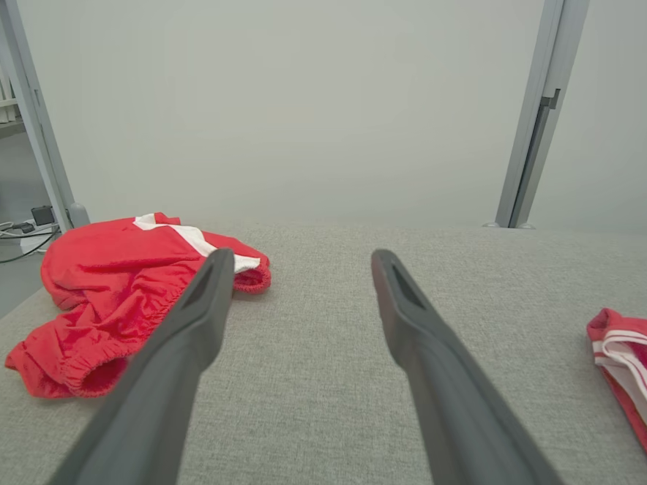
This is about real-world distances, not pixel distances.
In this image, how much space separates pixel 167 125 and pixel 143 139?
0.237ft

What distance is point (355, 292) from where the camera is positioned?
32.2 cm

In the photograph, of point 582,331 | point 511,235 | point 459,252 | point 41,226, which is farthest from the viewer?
point 41,226

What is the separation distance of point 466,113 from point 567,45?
0.605ft

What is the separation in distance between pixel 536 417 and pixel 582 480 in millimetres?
36

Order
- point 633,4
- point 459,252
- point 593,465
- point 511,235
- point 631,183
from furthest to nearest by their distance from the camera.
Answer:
point 631,183
point 633,4
point 511,235
point 459,252
point 593,465

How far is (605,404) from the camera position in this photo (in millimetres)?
219

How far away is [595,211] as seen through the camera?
70.7cm

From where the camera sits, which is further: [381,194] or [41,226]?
[41,226]

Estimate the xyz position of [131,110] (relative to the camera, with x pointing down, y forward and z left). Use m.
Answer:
(-0.276, 0.722, 0.400)

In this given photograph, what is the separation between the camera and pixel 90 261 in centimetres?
31.1

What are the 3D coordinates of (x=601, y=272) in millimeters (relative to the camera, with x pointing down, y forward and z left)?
(29, 347, -271)

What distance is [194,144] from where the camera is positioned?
74.1 centimetres

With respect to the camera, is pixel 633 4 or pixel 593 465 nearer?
pixel 593 465

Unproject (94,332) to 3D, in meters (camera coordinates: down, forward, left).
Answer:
(0.060, 0.231, 0.152)

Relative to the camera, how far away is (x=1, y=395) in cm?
23.7

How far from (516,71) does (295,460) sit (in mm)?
677

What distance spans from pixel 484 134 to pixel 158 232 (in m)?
0.587

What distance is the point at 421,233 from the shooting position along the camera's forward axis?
1.414 ft

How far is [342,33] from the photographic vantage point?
610 mm

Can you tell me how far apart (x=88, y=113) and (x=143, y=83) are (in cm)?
15.5

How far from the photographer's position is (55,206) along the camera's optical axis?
92.8 centimetres

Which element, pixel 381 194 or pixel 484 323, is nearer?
pixel 484 323
